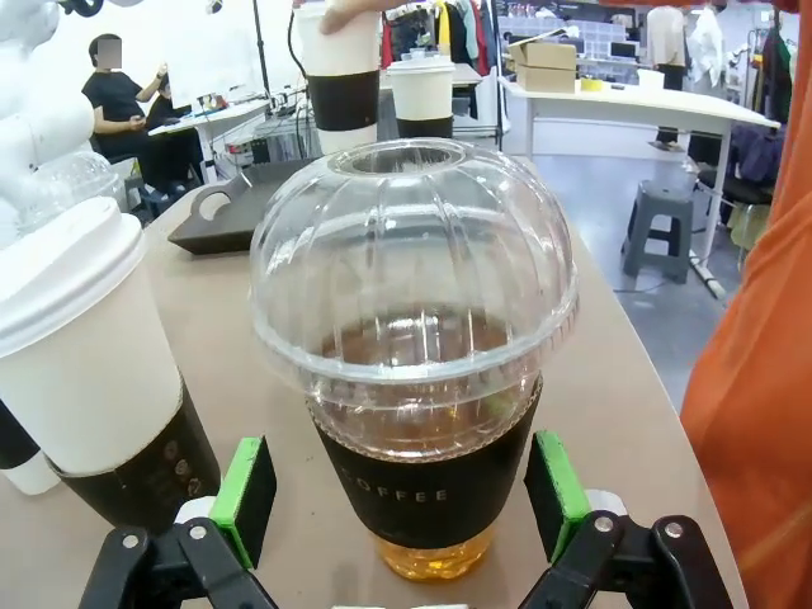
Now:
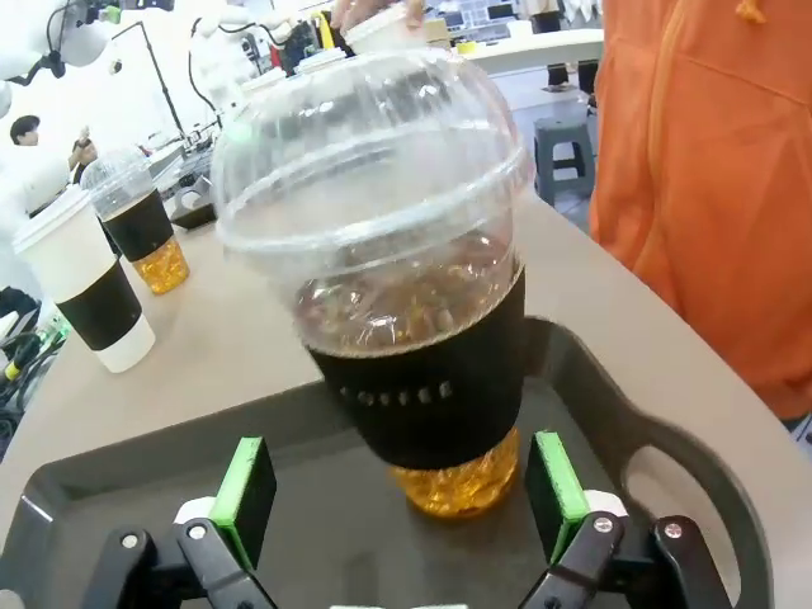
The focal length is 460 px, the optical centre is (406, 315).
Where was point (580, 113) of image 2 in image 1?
[684, 182]
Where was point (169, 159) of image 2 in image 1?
[248, 115]
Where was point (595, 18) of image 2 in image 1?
[721, 85]
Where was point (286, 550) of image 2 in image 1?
out of view
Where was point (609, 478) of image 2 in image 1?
out of view
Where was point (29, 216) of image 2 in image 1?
[33, 171]
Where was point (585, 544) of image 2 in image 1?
on the gripper
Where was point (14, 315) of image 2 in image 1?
hidden
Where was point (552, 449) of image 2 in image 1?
on the gripper
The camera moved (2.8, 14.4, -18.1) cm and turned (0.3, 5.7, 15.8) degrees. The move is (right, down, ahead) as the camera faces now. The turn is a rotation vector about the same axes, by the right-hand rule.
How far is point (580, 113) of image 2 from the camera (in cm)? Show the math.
Same point in image 1: (684, 182)
Lens distortion: too large to triangulate
Estimated depth ≈ 348.7 cm
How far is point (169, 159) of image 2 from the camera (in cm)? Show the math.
Same point in image 1: (248, 115)
Lens distortion: too large to triangulate
Estimated depth ≈ 218.6 cm
